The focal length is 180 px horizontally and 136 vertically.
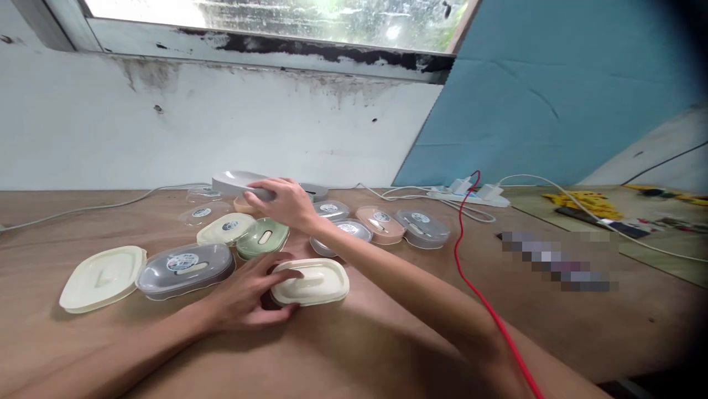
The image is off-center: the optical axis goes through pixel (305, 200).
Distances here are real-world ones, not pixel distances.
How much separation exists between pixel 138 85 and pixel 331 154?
1.676 ft

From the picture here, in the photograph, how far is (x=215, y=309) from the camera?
0.232 metres

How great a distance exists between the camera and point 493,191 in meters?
0.591

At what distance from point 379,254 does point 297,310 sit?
6.54 inches

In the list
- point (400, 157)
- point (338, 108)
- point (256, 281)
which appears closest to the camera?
point (256, 281)

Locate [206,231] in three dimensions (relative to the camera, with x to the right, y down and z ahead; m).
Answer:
(-0.224, 0.092, 0.397)

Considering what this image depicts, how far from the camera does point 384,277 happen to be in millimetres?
222

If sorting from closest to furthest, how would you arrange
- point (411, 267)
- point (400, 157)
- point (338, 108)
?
1. point (411, 267)
2. point (338, 108)
3. point (400, 157)

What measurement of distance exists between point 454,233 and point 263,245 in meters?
0.465

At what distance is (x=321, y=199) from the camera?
588 mm

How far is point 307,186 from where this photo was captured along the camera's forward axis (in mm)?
605

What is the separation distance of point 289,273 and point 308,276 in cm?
5.7

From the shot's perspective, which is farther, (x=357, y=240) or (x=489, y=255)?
(x=489, y=255)

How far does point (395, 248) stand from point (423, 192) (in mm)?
418

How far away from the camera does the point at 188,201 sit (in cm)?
52.9

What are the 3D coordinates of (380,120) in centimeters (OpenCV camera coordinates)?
(21.9, -30.6, 51.1)

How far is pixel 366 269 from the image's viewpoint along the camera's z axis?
0.235 metres

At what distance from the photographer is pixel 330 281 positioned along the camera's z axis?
30.7cm

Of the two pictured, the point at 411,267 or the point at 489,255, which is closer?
the point at 411,267

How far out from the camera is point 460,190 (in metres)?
0.613

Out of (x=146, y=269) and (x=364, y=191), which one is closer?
(x=146, y=269)

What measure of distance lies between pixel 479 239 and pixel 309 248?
438 millimetres

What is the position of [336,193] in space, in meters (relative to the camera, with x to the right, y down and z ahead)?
(0.111, -0.033, 0.632)
